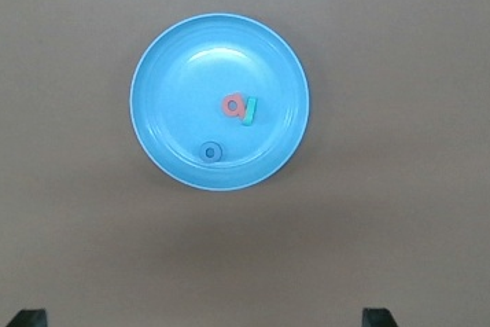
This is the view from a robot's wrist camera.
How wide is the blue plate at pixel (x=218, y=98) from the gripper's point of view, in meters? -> 0.198 m
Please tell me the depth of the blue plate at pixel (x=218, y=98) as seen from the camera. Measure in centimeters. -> 60.6 cm
